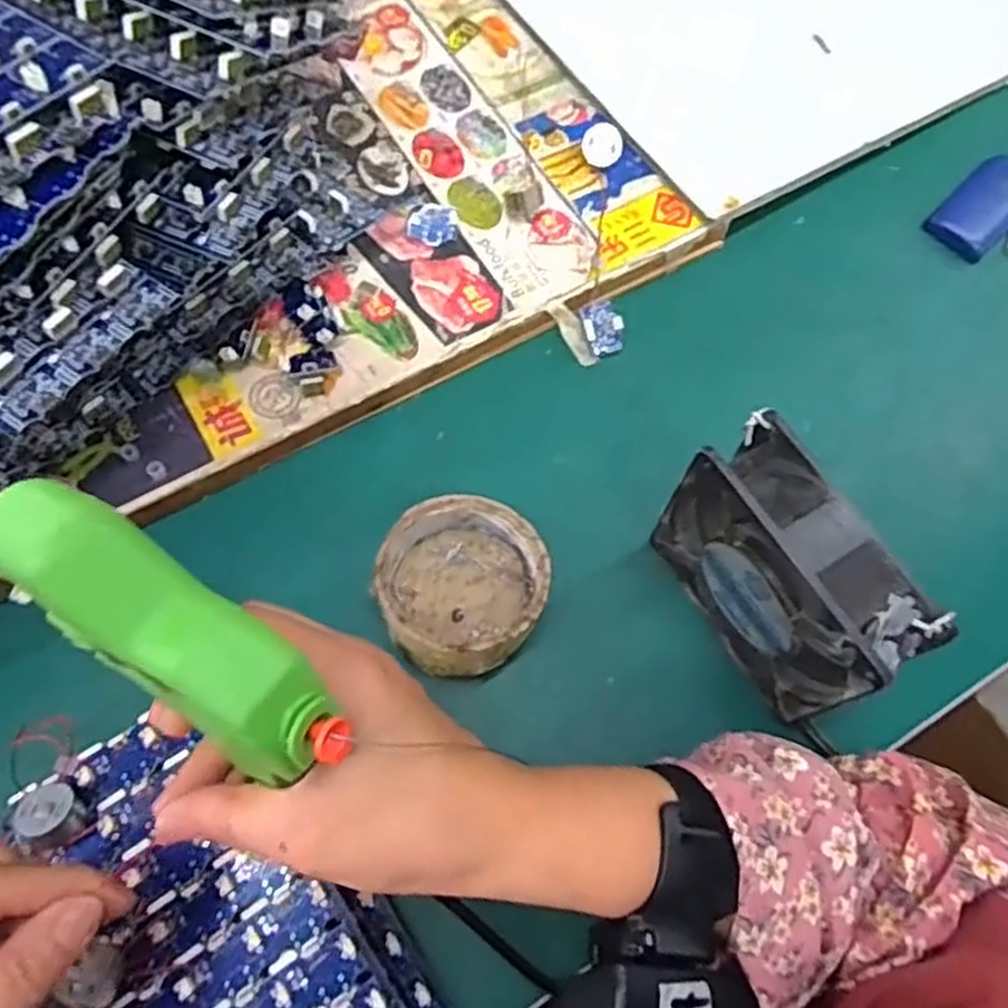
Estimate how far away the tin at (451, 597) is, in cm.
41.3
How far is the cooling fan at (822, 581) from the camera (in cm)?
37.8
